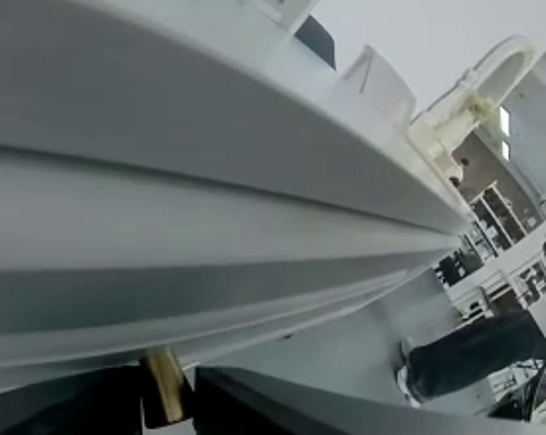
At which pixel can you see a small brass drawer knob, and how far away, in millimeters? Answer N/A if you can't see it.
(x=163, y=380), 90mm
